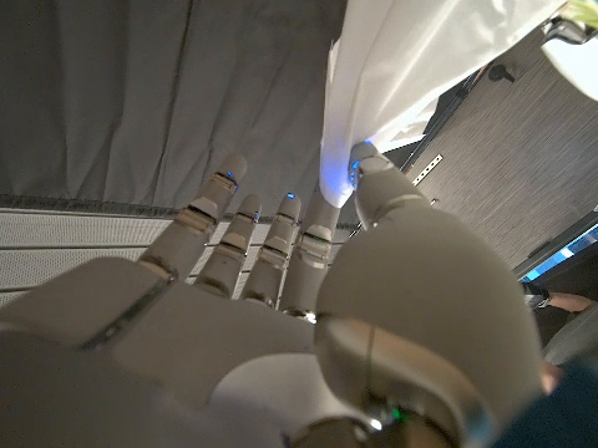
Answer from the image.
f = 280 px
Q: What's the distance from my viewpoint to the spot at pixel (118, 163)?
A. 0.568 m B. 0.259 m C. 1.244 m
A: A
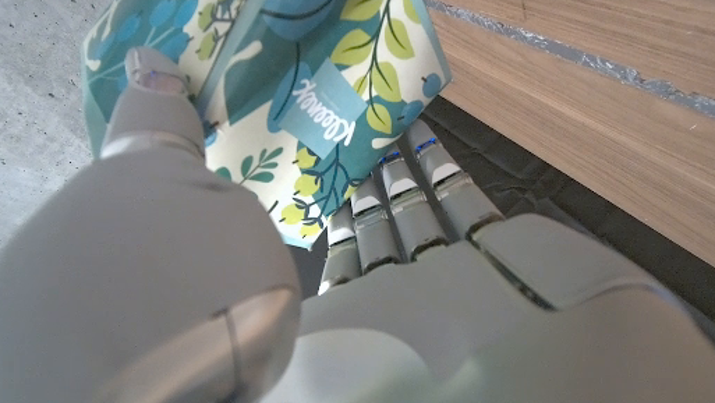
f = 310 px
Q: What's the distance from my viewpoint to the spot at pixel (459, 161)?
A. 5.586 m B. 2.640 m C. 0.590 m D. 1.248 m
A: C
